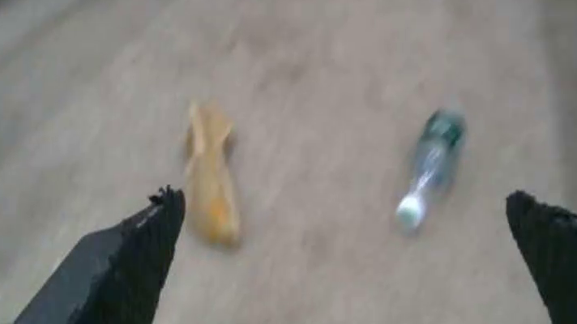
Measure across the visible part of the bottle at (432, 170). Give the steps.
Actual size ≈ 6.0 cm
Edges: (413, 164), (451, 177)
Size in pixels = √((451 − 413)² + (177 − 164)²) = 40 px
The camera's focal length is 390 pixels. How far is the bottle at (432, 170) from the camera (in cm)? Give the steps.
Distance = focal length × actual size ÷ size in pixels = 390 × 6.0 ÷ 40 = 58.5 cm
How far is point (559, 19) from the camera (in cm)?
92.1
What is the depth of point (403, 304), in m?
0.48
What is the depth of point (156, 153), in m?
0.59
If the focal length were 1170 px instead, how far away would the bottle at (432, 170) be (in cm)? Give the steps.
Distance = focal length × actual size ÷ size in pixels = 1170 × 6.0 ÷ 40 = 175.5 cm
